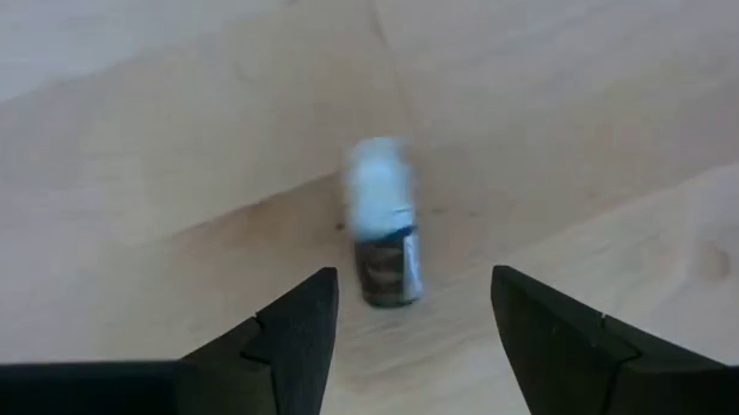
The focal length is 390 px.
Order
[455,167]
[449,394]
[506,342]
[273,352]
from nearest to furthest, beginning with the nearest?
[273,352] → [506,342] → [455,167] → [449,394]

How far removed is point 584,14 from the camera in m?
0.111

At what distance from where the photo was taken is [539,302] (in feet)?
0.262

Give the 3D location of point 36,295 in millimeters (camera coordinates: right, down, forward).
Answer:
(-94, 25, 109)

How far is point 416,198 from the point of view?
0.387ft

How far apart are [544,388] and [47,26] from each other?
0.138 metres

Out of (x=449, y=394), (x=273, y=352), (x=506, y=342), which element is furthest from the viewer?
(x=449, y=394)

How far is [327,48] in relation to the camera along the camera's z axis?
10.4 cm

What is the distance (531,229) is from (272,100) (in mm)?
90

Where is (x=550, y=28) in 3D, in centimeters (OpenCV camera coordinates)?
(5.3, -5.2, 11.1)

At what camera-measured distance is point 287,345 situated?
6.5 centimetres

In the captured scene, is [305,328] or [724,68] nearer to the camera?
[305,328]

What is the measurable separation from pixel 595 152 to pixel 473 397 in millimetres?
97

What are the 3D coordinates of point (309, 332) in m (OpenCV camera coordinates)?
(-0.012, 0.025, 0.076)

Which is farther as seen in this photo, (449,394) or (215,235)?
(449,394)

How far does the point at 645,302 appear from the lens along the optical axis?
0.462 ft

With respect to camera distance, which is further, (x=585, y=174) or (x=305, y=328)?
(x=585, y=174)

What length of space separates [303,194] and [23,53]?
73mm

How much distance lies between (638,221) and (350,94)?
0.108 metres

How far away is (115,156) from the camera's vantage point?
0.101m

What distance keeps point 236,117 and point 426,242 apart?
67 mm

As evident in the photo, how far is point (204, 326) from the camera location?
0.384 feet

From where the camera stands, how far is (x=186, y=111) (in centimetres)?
10.2
